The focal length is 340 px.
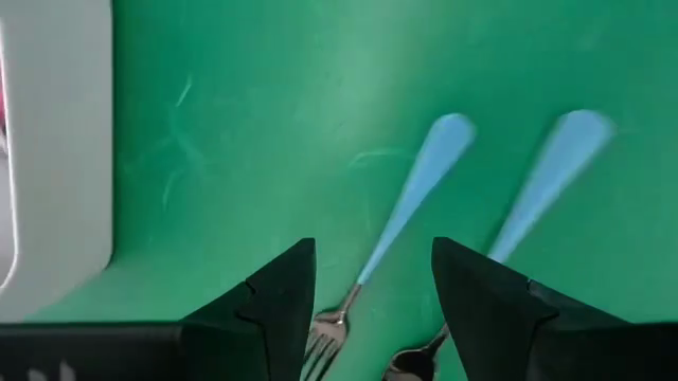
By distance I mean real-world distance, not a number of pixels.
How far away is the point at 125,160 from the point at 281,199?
0.10m

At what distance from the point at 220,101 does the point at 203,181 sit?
0.05 metres

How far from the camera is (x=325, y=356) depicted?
0.649 ft

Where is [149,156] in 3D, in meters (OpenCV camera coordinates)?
(-0.111, -0.022, 0.197)

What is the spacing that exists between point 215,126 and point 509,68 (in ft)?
0.49

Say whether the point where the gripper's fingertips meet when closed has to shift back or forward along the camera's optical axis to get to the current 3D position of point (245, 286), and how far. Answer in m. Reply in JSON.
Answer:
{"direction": "back", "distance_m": 0.037}

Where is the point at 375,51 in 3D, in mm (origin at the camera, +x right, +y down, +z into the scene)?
(16, -68, 164)

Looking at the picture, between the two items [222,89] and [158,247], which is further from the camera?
[158,247]

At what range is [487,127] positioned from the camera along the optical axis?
0.528 ft

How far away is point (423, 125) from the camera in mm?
166

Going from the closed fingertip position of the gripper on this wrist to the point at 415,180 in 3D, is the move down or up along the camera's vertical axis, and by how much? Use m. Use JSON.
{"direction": "up", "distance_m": 0.026}

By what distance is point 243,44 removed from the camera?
0.18 m

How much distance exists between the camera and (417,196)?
171mm

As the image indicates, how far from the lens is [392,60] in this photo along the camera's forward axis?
0.537ft

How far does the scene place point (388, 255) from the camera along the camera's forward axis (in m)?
0.18

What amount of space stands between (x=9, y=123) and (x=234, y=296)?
13.9cm

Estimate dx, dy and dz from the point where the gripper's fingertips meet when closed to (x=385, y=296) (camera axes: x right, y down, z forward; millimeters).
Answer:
(13, 37, 76)

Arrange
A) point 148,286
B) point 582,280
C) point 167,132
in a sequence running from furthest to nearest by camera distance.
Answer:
point 148,286
point 167,132
point 582,280

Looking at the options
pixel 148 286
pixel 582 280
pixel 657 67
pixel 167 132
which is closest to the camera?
pixel 657 67

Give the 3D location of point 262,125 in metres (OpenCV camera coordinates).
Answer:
(-0.042, -0.036, 0.181)

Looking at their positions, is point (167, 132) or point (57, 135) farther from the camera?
point (167, 132)

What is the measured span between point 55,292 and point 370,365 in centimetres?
17.7

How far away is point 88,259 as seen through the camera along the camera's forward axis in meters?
0.20

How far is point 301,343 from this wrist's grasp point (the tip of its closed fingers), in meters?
0.04

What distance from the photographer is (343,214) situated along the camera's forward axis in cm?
18.2

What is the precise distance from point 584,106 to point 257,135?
157mm
